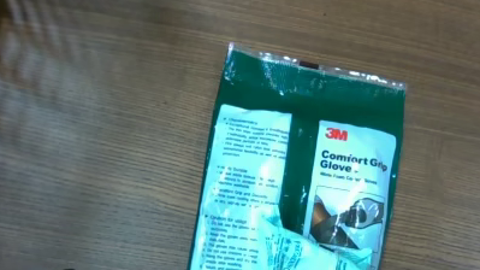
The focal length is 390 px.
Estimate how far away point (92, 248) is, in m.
0.255
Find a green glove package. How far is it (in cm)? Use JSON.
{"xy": [298, 186], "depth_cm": 26.7}
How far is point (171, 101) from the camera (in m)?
0.278
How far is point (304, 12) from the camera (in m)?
0.304
